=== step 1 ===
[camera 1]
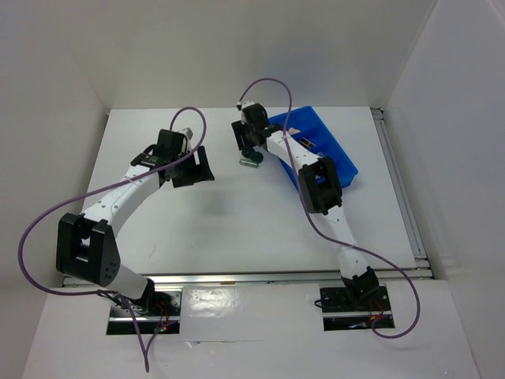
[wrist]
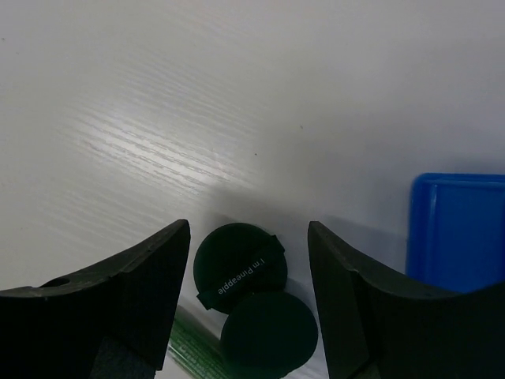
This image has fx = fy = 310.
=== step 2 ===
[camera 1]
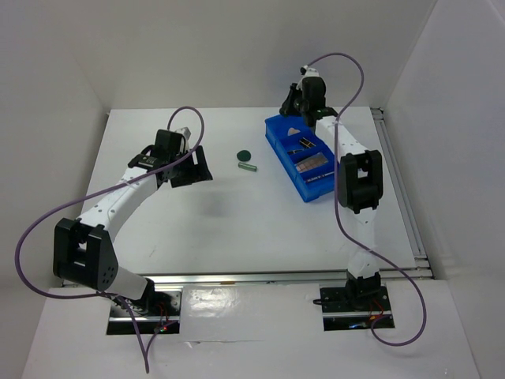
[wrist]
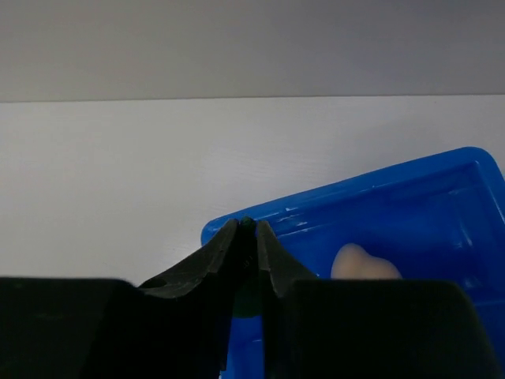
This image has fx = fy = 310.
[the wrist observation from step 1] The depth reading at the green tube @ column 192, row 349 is 16.3 cm.
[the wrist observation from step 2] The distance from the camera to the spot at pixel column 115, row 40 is 28.5 cm.
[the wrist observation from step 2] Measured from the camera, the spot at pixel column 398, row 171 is 20.2 cm away.
